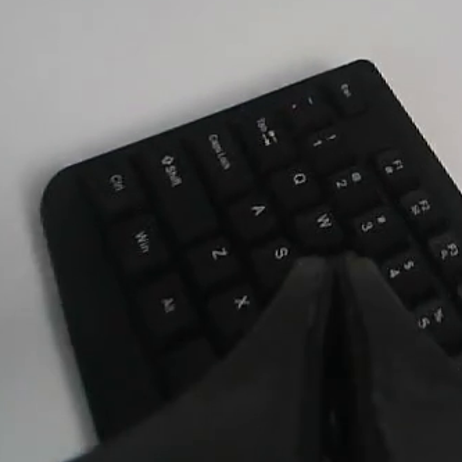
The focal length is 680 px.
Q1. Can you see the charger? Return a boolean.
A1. false

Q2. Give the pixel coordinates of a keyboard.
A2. (181, 228)

